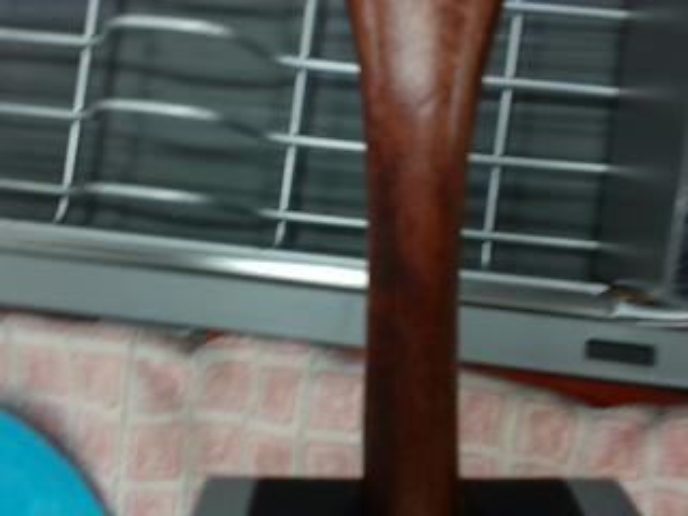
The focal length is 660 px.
please estimate depth for the reddish-brown wooden spoon @ x=420, y=259
Answer in mm.

Around 79 mm.

Which sits closer to the camera, the spot at pixel x=609, y=226 or the spot at pixel x=224, y=259, in this frame?

Pretty sure it's the spot at pixel x=224, y=259.

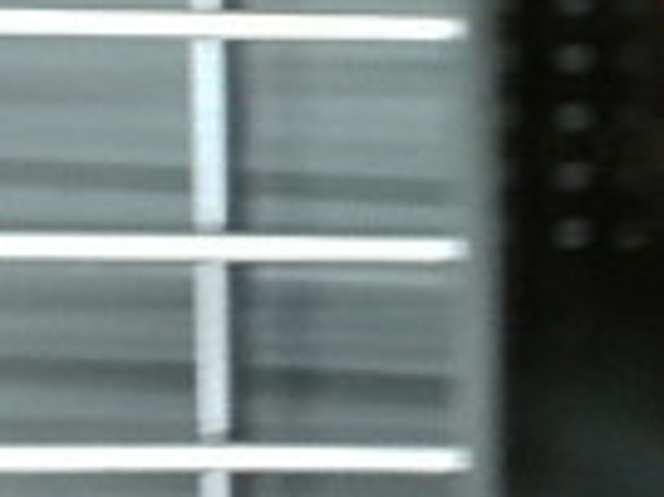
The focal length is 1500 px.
please estimate depth for the spot at pixel x=22, y=120
Answer in mm.

Around 223 mm.

